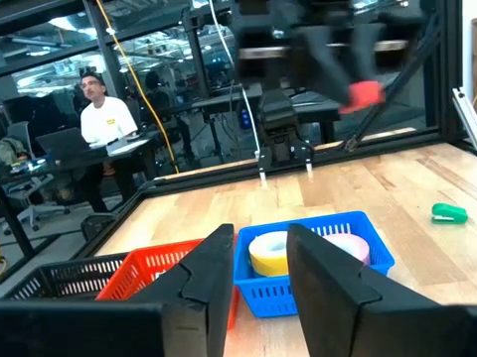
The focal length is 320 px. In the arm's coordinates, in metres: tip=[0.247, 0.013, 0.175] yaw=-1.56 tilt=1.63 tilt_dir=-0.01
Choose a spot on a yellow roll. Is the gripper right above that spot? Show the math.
Yellow roll: pixel (271, 251)
Spot straight below the gripper: below the image
Gap right in the image: about 0.009 m
Gap up in the image: about 0.224 m
Image right, in the arm's axes = (cos(yaw), sin(yaw)) = (cos(-1.56), sin(-1.56)) = (0.011, -1.000)
Image up, in the arm's axes = (-sin(yaw), cos(yaw)) = (1.000, 0.011)
Move = gap right * image right + gap up * image up = 0.009 * (0.011, -1.000) + 0.224 * (1.000, 0.011) = (0.224, -0.007) m
Target = tip + move = (0.247, 0.013) + (0.224, -0.007) = (0.471, 0.006) m
Distance to move = sqrt(0.224^2 + (-0.007)^2) = 0.224 m
Lined up (within 0.02 m)? 0.224 >= 0.02, so no
